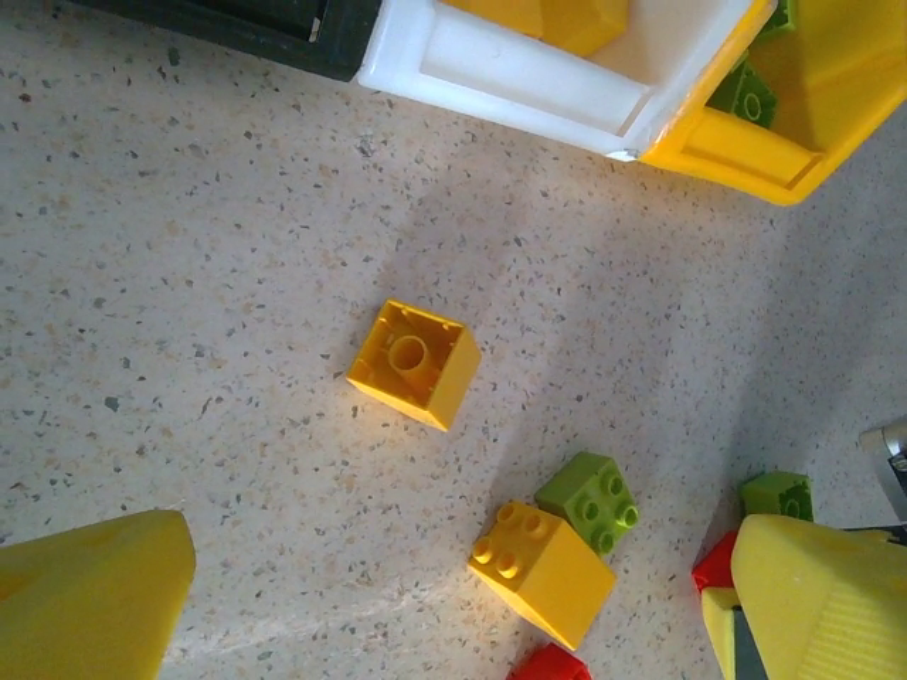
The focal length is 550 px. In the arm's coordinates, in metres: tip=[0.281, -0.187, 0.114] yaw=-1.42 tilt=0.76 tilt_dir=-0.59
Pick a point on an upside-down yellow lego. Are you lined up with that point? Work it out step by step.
Upside-down yellow lego: at (411, 361)
Going straight down, the gripper lands at: (292, 457)
Error right in the picture: about 0.034 m
Error up in the picture: about 0.031 m
Picture right, in the arm's axes = (cos(yaw), sin(yaw)) = (cos(-1.42), sin(-1.42)) = (0.150, -0.989)
Picture up, in the arm's axes = (-sin(yaw), cos(yaw)) = (0.989, 0.150)
Move = error right * picture right + error up * picture up = 0.034 * (0.150, -0.989) + 0.031 * (0.989, 0.150) = (0.036, -0.029) m
Goal = tip + move = (0.281, -0.187) + (0.036, -0.029) = (0.317, -0.216) m
Distance to move = sqrt(0.036^2 + (-0.029)^2) = 0.046 m
Lined up (within 0.02 m)? 0.046 >= 0.02, so no
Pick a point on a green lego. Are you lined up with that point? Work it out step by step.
Green lego: at (588, 499)
Going straight down, the gripper lands at: (292, 457)
Error right in the picture: about 0.109 m
Error up in the picture: about -0.022 m
Picture right, in the arm's axes = (cos(yaw), sin(yaw)) = (cos(-1.42), sin(-1.42)) = (0.150, -0.989)
Picture up, in the arm's axes = (-sin(yaw), cos(yaw)) = (0.989, 0.150)
Move = error right * picture right + error up * picture up = 0.109 * (0.150, -0.989) + (-0.022) * (0.989, 0.150) = (-0.005, -0.111) m
Goal = tip + move = (0.281, -0.187) + (-0.005, -0.111) = (0.276, -0.298) m
Distance to move = sqrt((-0.005)^2 + (-0.111)^2) = 0.111 m
Lined up (within 0.02 m)? 0.111 >= 0.02, so no
